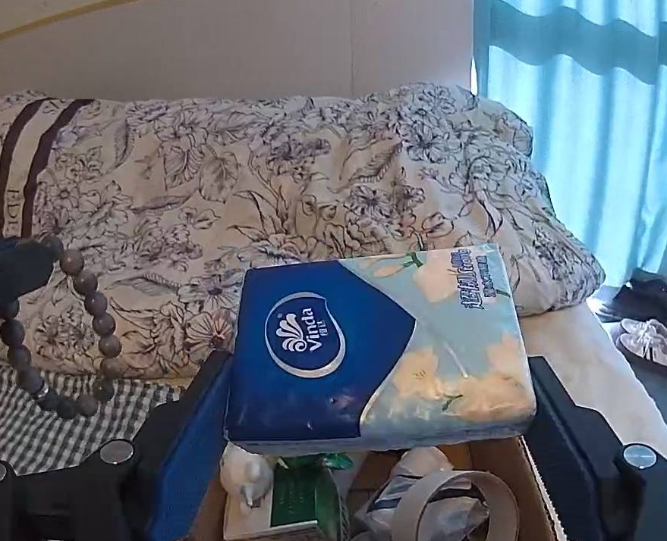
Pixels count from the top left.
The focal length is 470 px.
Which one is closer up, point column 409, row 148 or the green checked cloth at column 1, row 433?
the green checked cloth at column 1, row 433

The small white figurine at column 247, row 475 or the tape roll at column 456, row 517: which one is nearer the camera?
the tape roll

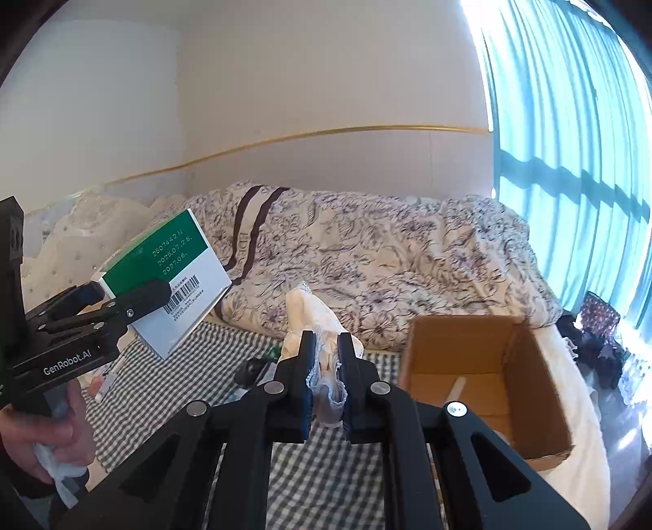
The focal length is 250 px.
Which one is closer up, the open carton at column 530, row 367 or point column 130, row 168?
the open carton at column 530, row 367

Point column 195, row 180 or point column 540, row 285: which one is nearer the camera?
point column 540, row 285

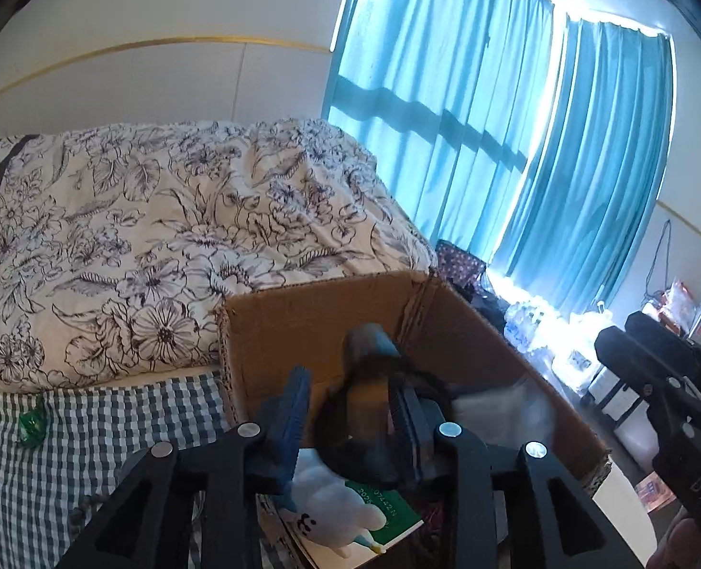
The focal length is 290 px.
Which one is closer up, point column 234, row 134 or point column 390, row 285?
point column 390, row 285

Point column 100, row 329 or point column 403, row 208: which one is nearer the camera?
point column 100, row 329

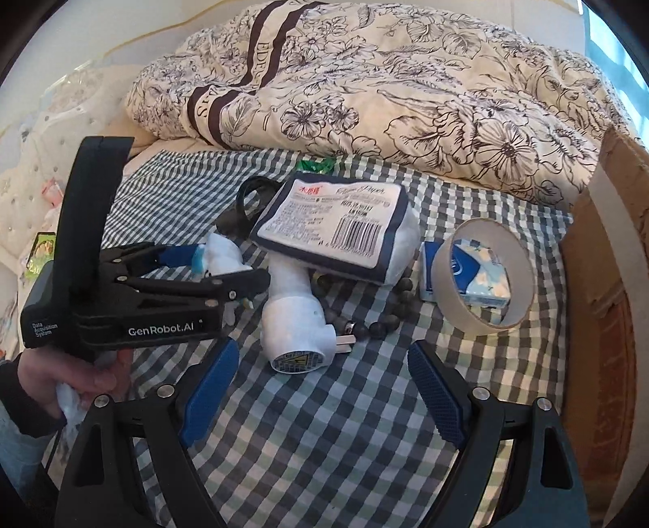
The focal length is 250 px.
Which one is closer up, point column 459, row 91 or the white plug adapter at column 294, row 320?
the white plug adapter at column 294, row 320

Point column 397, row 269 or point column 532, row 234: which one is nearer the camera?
point column 397, row 269

